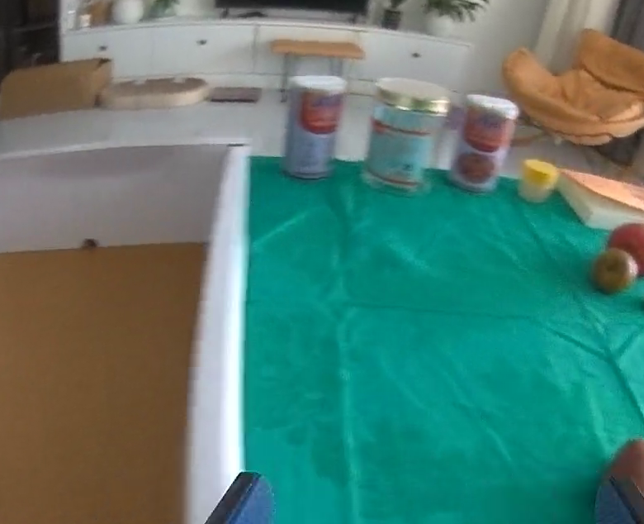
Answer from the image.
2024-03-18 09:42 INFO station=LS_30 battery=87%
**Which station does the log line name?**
LS_30

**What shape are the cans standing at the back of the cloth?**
They are cylindrical.

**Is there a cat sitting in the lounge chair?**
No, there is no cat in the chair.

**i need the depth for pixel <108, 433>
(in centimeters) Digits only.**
28.5

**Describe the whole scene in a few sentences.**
A green cloth is spread out beside a white-walled box with a brown base, with cans, a jar and some fruit placed on the cloth. Behind it is a bright living room with a long white cabinet, plants and a tan lounge chair. Two dark blue gripper tips show at the bottom of the view.

